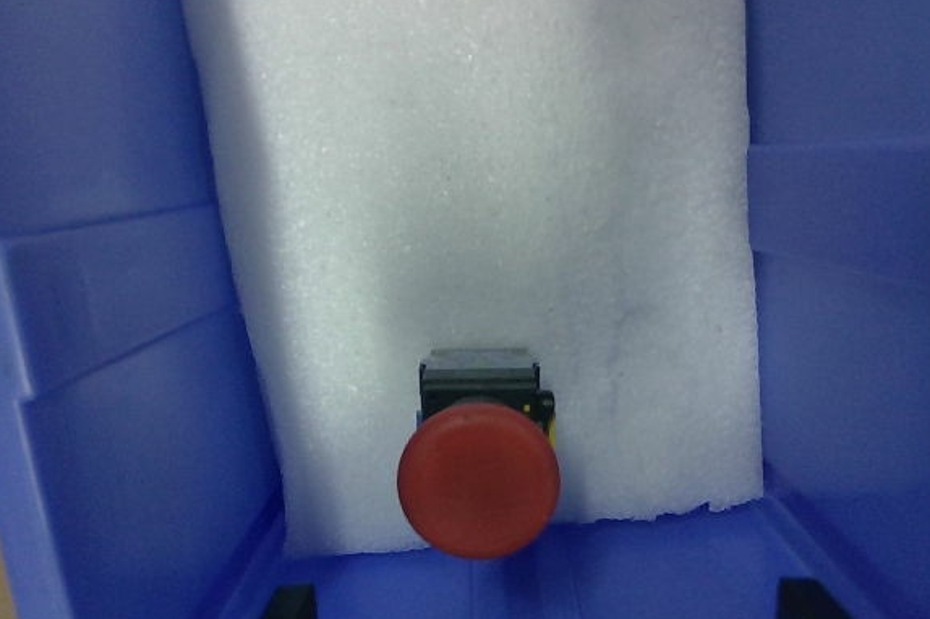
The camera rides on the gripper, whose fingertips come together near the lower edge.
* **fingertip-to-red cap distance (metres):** 0.03
